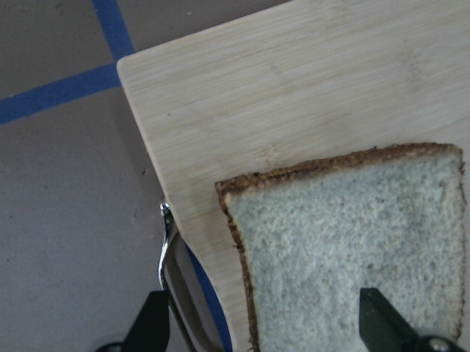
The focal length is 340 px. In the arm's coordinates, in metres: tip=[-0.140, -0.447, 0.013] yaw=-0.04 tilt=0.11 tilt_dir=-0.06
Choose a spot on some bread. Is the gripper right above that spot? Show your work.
Bread: pixel (325, 229)
Where the gripper would land: (261, 298)
Error right in the image ≈ 0.027 m
Error up in the image ≈ 0.035 m
Image right, in the arm's axes = (cos(yaw), sin(yaw)) = (cos(-0.04), sin(-0.04)) = (0.999, -0.040)
Image up, in the arm's axes = (-sin(yaw), cos(yaw)) = (0.040, 0.999)
Move = error right × image right + error up × image up = 0.027 × (0.999, -0.040) + 0.035 × (0.040, 0.999) = (0.028, 0.034) m
Goal = tip + move = (-0.140, -0.447) + (0.028, 0.034) = (-0.112, -0.413) m
Distance to move = √(0.028² + 0.034²) = 0.044 m
Lined up (within 0.02 m)? 0.044 ≥ 0.02, so no
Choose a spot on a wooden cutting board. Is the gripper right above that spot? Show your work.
Wooden cutting board: pixel (294, 82)
Where the gripper would land: (261, 298)
Error right in the image ≈ 0.016 m
Error up in the image ≈ 0.099 m
Image right, in the arm's axes = (cos(yaw), sin(yaw)) = (cos(-0.04), sin(-0.04)) = (0.999, -0.040)
Image up, in the arm's axes = (-sin(yaw), cos(yaw)) = (0.040, 0.999)
Move = error right × image right + error up × image up = 0.016 × (0.999, -0.040) + 0.099 × (0.040, 0.999) = (0.020, 0.098) m
Goal = tip + move = (-0.140, -0.447) + (0.020, 0.098) = (-0.120, -0.349) m
Distance to move = √(0.020² + 0.098²) = 0.100 m
Lined up (within 0.02 m)? 0.100 ≥ 0.02, so no
